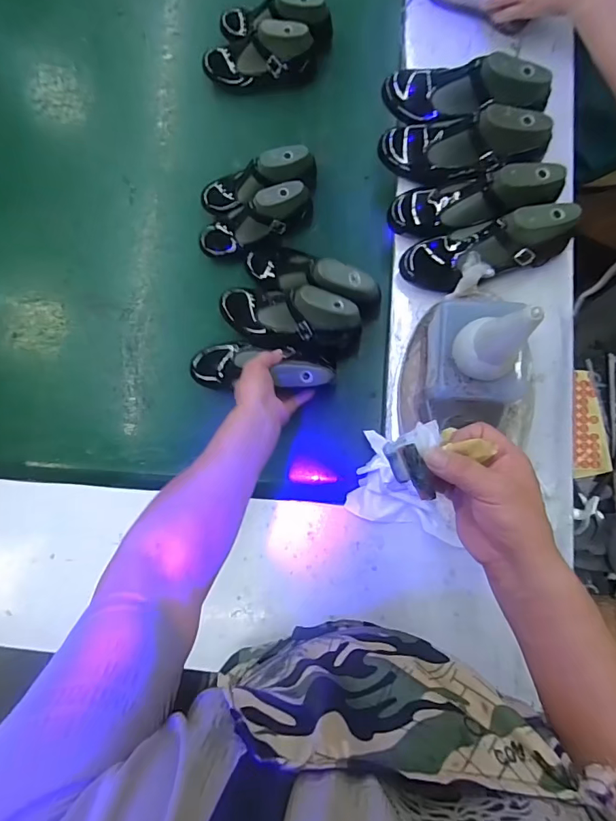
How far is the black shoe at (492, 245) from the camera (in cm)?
61.3
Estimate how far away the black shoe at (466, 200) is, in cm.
60.6
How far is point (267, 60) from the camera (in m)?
0.72
